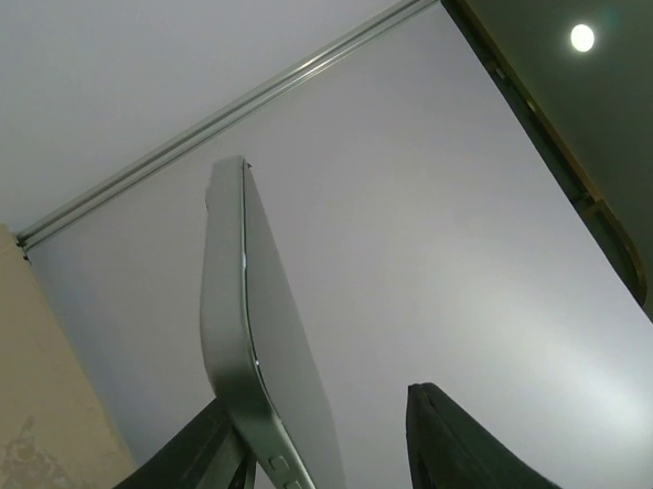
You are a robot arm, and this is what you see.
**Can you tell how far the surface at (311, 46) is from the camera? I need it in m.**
About 0.816 m from the camera.

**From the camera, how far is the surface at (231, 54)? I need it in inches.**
That's 27.8 in.

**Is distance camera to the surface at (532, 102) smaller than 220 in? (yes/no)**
yes

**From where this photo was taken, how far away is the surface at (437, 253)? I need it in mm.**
About 826 mm.

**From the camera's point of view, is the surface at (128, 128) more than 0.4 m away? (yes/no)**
yes

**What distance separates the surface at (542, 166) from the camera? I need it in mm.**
Estimated at 837 mm.

